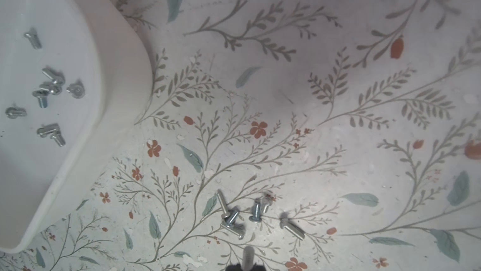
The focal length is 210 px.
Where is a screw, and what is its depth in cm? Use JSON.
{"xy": [286, 225], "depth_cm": 18.2}
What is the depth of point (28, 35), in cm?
19.8
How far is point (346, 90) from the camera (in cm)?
14.8
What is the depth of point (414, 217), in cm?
15.9
